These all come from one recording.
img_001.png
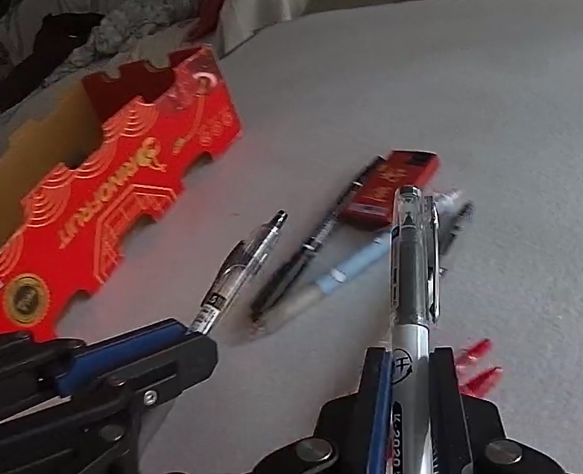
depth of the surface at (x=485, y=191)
25.0cm

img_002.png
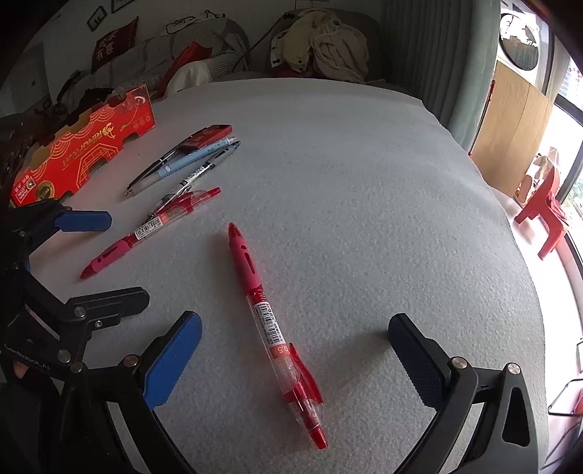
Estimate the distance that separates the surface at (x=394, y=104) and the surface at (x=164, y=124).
47.9cm

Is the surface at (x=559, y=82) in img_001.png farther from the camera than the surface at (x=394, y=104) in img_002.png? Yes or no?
no

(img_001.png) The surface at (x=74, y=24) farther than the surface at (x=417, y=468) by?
173.7cm

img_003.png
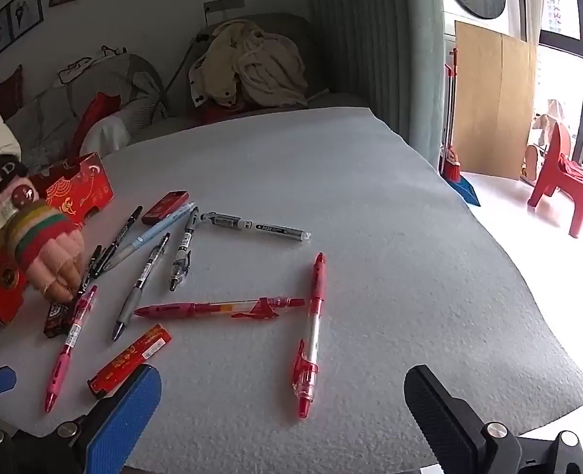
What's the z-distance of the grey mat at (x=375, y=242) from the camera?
27.2cm

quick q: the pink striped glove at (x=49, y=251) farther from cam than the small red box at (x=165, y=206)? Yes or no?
no

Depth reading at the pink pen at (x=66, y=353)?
18.4cm

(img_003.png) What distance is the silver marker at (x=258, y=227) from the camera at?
30.0cm

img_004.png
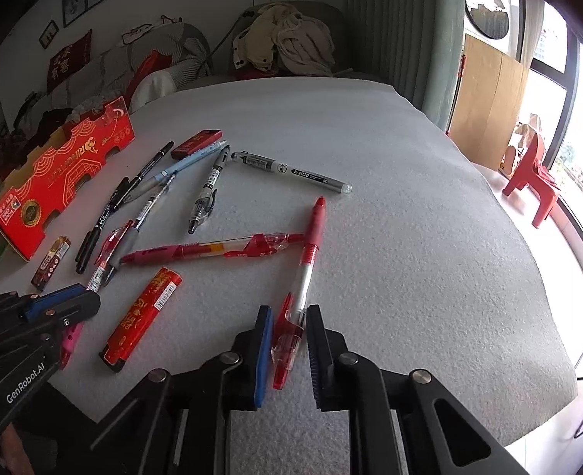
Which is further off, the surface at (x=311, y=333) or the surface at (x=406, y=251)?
the surface at (x=406, y=251)

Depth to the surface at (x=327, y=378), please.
6.6cm

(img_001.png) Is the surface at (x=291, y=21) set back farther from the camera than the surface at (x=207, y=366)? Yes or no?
yes

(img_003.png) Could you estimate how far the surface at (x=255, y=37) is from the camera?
117.1cm

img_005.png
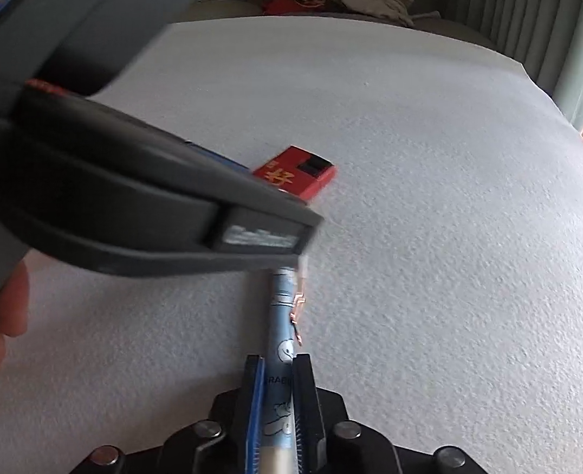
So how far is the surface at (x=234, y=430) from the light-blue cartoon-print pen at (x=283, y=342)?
4.8cm

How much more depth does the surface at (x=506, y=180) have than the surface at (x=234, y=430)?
13.2cm

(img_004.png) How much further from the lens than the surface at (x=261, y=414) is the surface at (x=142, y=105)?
74.3cm

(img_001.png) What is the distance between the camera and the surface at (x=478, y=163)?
27.2cm

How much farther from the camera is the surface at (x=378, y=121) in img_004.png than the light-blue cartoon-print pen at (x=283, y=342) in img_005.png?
20.9cm

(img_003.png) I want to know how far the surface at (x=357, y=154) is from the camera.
45.4cm

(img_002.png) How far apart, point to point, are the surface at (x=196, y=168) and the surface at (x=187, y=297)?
14.7cm

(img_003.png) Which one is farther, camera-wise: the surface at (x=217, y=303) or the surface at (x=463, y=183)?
the surface at (x=463, y=183)

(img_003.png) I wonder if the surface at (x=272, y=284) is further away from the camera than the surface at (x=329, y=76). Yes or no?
no

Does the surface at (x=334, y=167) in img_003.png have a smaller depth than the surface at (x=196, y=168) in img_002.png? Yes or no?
no

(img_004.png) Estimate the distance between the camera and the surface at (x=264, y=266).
15.3cm

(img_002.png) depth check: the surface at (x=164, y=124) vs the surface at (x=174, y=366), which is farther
the surface at (x=164, y=124)

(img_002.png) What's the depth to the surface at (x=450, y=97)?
50.4cm

